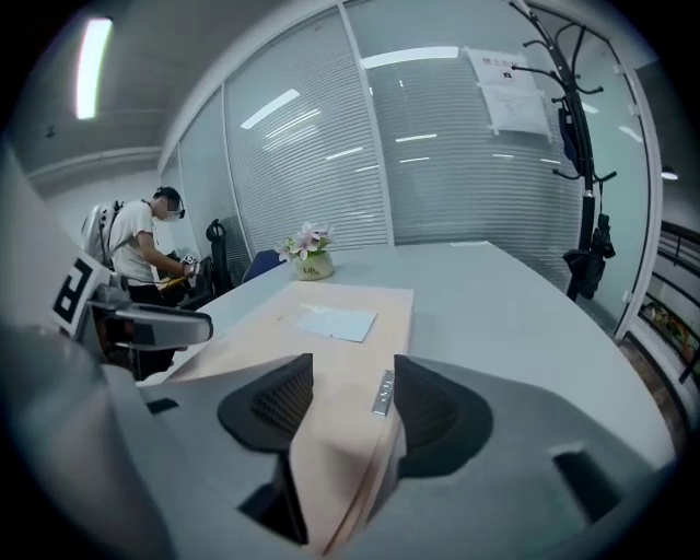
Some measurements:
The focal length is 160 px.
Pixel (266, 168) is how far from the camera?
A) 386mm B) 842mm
B)
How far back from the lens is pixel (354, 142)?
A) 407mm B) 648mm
B)
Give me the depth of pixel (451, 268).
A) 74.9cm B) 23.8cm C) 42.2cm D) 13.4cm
C)
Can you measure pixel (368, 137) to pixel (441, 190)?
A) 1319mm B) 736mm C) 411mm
C)
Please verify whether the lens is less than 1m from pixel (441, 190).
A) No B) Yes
B)
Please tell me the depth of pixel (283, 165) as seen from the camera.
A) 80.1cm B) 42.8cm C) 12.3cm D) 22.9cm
A)
